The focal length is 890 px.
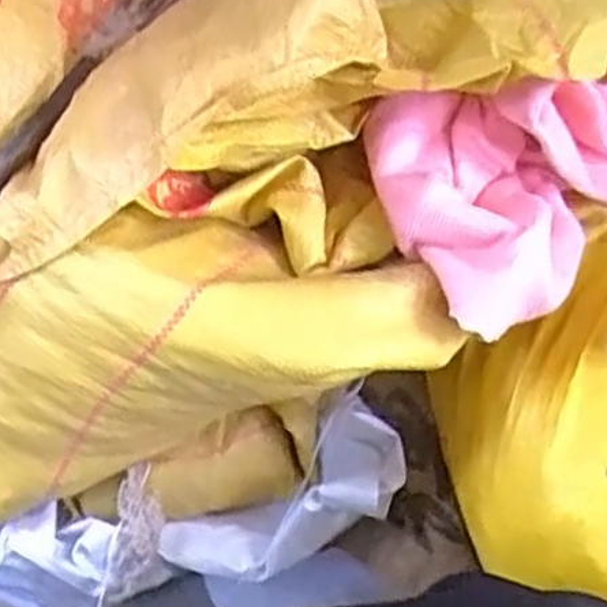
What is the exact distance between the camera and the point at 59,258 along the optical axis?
0.427 metres

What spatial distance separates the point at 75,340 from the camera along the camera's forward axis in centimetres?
43.8

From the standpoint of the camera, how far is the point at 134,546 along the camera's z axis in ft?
1.672

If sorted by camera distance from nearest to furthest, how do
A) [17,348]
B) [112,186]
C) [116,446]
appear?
[112,186] → [17,348] → [116,446]

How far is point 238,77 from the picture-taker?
0.394 m

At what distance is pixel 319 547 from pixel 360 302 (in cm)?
17.5

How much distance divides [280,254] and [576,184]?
0.559 feet

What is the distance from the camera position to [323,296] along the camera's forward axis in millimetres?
453

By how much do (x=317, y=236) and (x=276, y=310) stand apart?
49 mm

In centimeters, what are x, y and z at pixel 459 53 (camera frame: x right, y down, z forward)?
(8.2, -13.2, 46.7)

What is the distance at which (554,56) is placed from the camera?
44.0cm

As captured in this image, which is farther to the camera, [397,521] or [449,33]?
[397,521]

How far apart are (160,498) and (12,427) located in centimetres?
10.0

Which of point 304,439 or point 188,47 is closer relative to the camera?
point 188,47

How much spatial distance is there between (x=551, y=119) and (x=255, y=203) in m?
0.163

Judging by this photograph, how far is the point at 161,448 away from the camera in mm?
508

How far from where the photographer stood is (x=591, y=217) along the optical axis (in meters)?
0.513

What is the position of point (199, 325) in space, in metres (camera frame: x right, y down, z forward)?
(-0.049, 0.010, 0.423)

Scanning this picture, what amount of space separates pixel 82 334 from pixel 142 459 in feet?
0.355

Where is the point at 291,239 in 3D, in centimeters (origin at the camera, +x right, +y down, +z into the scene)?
(-0.7, -3.4, 46.6)

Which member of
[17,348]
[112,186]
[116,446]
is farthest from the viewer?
[116,446]

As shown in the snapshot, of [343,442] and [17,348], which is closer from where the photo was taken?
[17,348]

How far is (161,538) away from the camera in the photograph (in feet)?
1.730
